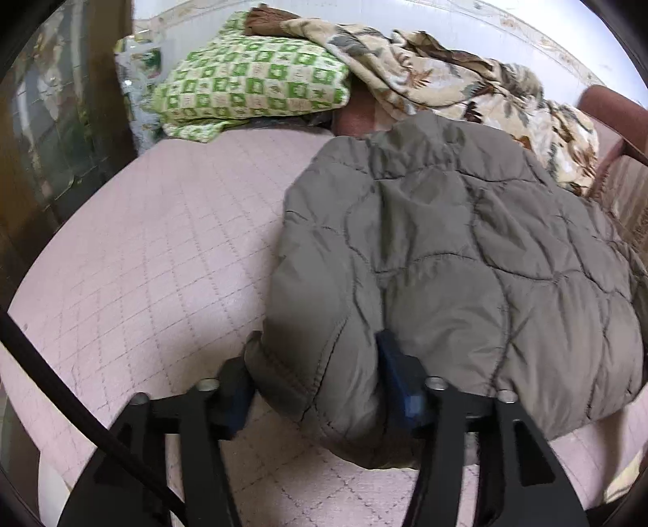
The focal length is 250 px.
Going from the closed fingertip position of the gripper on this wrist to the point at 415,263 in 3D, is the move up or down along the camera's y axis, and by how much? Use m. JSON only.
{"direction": "up", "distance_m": 0.038}

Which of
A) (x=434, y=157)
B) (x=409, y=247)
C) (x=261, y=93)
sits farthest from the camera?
(x=261, y=93)

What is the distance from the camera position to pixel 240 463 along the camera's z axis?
0.12m

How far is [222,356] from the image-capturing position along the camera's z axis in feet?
0.55

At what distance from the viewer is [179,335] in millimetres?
174

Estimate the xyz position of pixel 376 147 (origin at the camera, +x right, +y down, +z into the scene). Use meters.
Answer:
(0.047, -0.107, 0.195)

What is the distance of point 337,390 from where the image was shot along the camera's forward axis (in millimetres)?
86

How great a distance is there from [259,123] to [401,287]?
0.59 m

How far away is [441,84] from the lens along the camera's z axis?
1.382 feet

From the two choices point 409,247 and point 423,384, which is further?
point 409,247

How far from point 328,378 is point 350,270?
55 mm

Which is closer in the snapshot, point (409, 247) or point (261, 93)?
point (409, 247)

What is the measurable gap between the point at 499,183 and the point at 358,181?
0.11 meters

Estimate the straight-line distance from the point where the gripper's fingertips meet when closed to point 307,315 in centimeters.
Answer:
3.7

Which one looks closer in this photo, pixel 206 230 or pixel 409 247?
pixel 409 247

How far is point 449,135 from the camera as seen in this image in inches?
6.85

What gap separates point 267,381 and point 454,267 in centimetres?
10.5

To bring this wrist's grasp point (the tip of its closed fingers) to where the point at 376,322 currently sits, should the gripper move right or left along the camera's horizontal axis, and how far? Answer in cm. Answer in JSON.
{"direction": "right", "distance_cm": 2.5}

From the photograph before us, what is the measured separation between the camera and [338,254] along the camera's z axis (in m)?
0.13

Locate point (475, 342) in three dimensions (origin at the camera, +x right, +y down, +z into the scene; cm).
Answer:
(7.0, 3.3, 9.5)

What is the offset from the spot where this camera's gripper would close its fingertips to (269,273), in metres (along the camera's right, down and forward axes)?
(-0.050, -0.032, 0.099)

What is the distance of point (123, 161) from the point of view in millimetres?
670

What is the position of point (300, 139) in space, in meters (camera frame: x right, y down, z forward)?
(-0.048, -0.285, 0.489)

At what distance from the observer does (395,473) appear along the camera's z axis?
0.370ft

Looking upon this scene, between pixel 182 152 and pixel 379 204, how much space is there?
20.10 inches

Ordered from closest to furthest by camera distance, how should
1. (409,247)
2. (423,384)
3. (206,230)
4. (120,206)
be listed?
1. (423,384)
2. (409,247)
3. (206,230)
4. (120,206)

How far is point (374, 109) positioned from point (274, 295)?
1.803 feet
